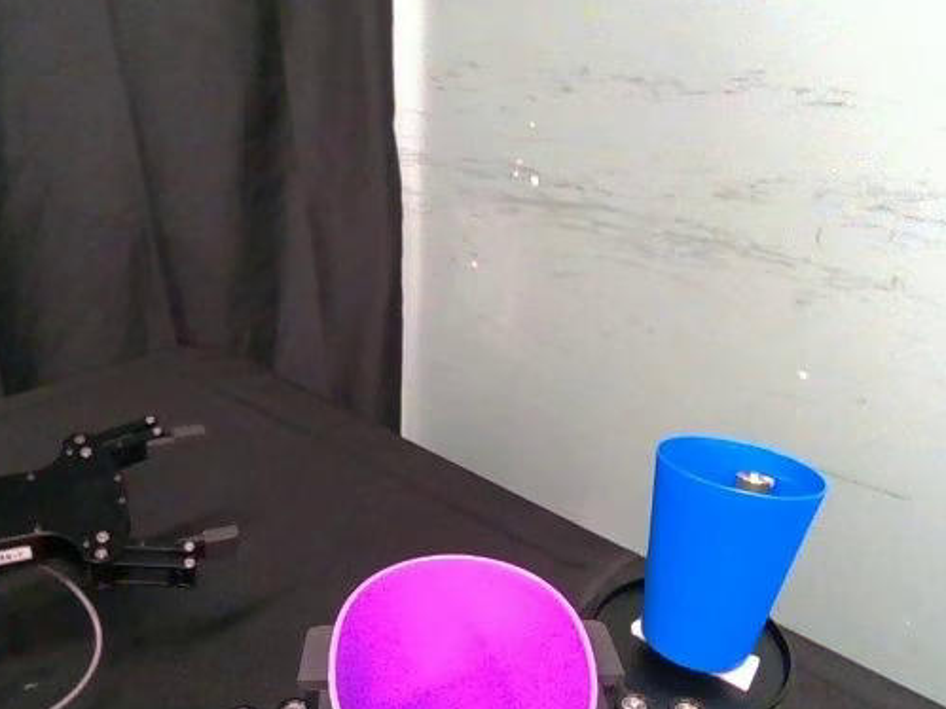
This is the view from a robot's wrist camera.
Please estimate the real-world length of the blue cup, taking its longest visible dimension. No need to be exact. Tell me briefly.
Physically, the blue cup is about 4 inches in length.
